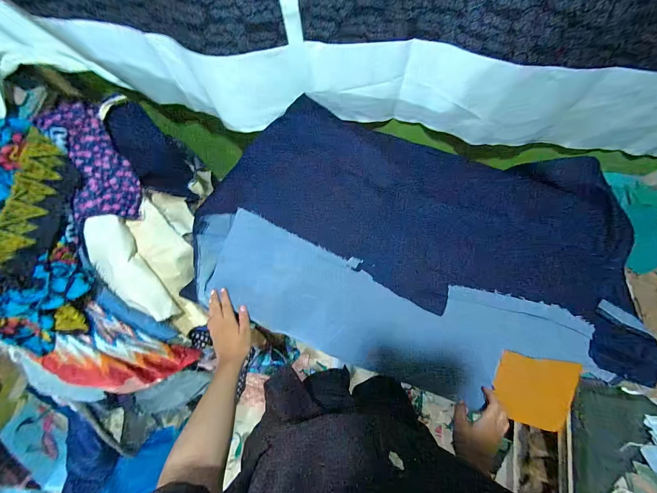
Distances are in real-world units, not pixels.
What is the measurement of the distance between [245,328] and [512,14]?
71.2cm

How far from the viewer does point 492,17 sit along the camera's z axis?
0.46 m

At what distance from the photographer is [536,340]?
0.56 m

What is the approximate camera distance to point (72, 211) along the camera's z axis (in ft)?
1.95

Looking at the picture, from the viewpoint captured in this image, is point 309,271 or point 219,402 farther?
point 309,271

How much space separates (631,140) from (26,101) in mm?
1655

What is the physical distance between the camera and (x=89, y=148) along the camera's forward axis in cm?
62.5

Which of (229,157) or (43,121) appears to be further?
(229,157)

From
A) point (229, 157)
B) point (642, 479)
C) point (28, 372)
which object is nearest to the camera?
point (642, 479)

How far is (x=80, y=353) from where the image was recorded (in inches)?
25.80

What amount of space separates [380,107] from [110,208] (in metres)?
0.69

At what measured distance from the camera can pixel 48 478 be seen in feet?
3.60

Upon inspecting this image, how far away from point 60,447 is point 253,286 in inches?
50.82

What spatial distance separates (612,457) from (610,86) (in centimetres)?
75.2

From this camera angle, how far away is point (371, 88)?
66.8cm

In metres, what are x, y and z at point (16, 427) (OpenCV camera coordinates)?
(-1.309, 0.763, 1.174)

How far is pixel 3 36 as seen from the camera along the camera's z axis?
0.68 meters

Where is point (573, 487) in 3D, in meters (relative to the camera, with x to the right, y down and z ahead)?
(0.502, 0.493, 0.571)

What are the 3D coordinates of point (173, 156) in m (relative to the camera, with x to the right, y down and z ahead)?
(-0.465, -0.271, 0.841)

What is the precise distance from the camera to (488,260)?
574 mm

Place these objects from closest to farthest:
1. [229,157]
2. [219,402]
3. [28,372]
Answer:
1. [219,402]
2. [28,372]
3. [229,157]

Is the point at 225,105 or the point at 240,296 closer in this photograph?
the point at 240,296

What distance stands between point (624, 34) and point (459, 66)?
0.25m
